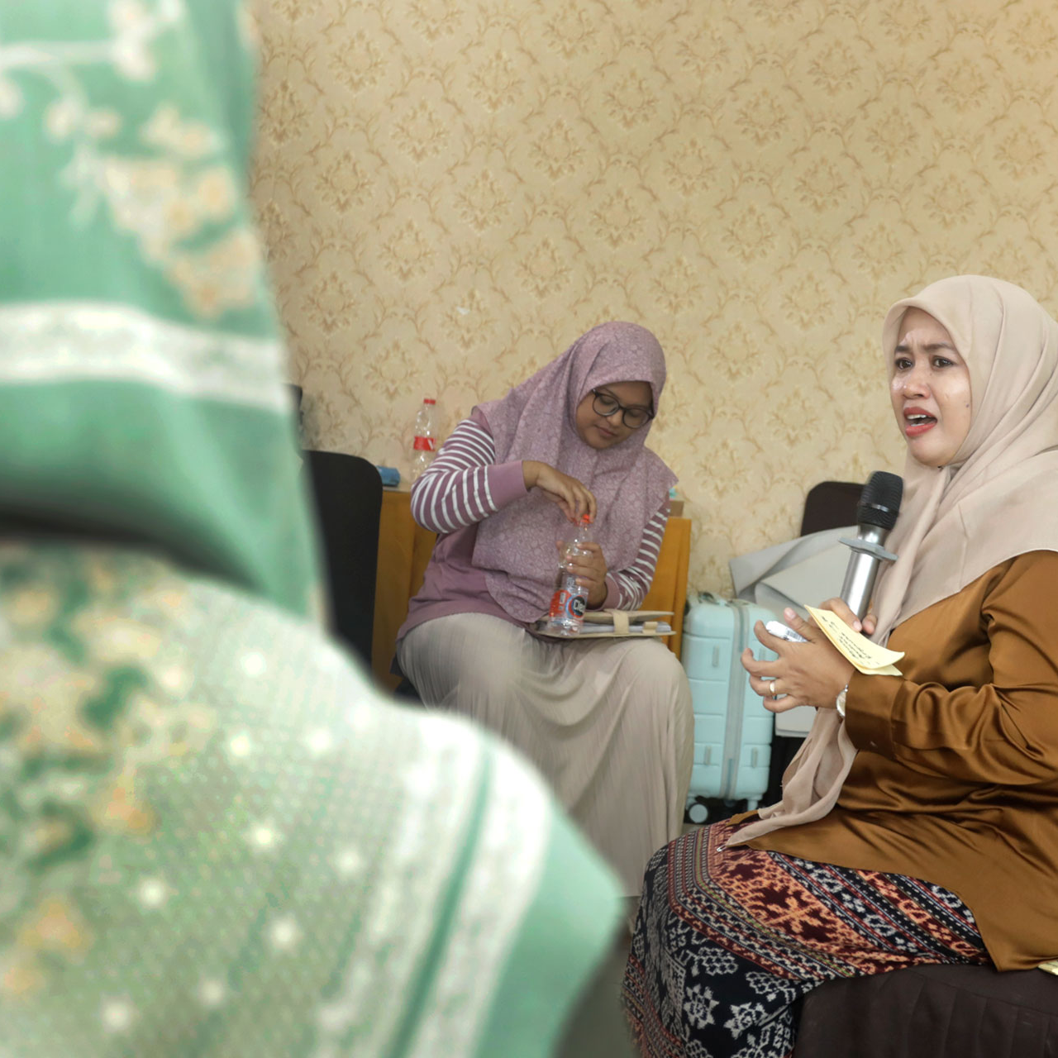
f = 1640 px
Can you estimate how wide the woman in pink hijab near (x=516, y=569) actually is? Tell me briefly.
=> I'd estimate 0.45 m.
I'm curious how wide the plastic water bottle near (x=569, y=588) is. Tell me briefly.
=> I'd say 0.06 m.
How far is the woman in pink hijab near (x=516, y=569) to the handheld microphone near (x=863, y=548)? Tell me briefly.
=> It's about 1.12 m.
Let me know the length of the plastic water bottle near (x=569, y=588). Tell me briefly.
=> Looks like 0.23 m.
